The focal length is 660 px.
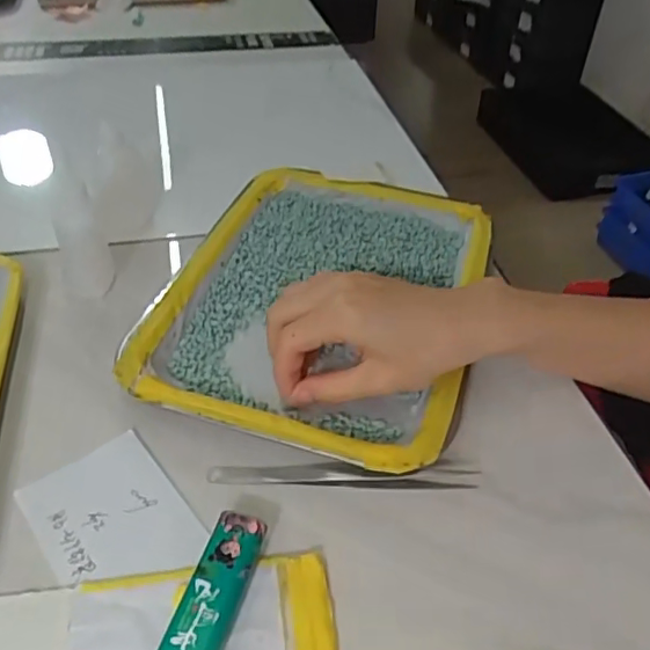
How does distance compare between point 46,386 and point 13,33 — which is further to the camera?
point 13,33

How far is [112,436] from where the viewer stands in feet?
1.172

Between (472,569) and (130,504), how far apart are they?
167 mm

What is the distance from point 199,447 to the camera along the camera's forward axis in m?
0.354

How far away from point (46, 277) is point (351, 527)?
26.5 centimetres

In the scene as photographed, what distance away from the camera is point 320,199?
20.64 inches

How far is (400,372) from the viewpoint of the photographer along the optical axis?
344 mm

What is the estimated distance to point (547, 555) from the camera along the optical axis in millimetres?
312

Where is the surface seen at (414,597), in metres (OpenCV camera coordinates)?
(0.040, 0.122, 0.296)

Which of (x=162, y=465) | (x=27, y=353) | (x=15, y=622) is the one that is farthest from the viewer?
(x=27, y=353)

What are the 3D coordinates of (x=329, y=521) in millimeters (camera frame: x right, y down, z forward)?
(2, 96, 321)

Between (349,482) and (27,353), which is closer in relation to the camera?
(349,482)

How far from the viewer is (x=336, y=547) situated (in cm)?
31.1

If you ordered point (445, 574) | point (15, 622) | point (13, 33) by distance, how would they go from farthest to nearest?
point (13, 33)
point (445, 574)
point (15, 622)

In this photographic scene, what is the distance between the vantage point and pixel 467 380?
14.24 inches

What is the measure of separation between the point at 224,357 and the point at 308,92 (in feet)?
1.722

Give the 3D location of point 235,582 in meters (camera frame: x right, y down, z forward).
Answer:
(-0.038, 0.109, 0.280)

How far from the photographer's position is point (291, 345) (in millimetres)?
348

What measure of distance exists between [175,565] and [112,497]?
0.052 meters

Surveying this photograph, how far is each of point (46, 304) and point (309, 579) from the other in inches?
9.84

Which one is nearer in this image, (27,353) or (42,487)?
(42,487)

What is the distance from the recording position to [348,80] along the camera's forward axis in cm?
79.4

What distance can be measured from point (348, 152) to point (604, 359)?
619 millimetres
